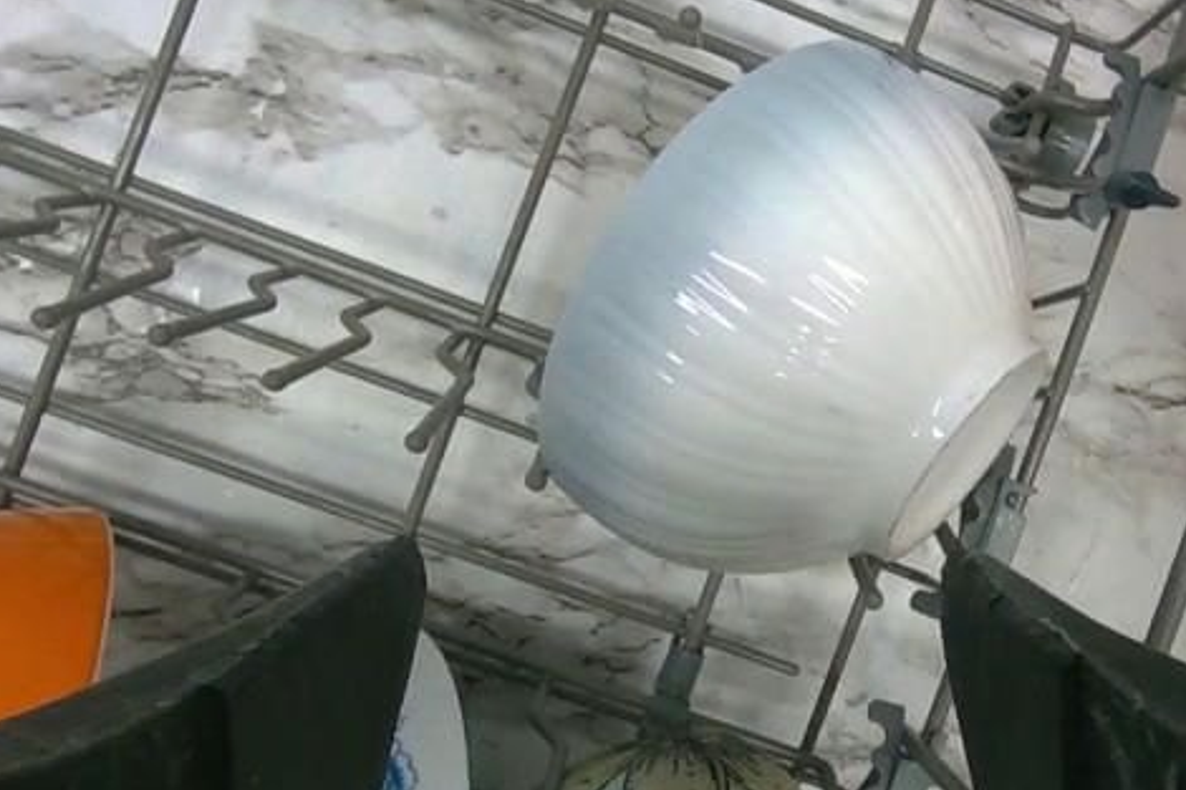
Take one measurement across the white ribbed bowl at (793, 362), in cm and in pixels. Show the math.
Actual span ≈ 10.4 cm
Opposite edges: (661, 554), (956, 111)
Span in the image = √((956 − 661)² + (554 − 111)²) = 532 px
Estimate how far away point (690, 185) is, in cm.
17.7
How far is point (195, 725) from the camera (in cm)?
8.8
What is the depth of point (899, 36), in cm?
33.7
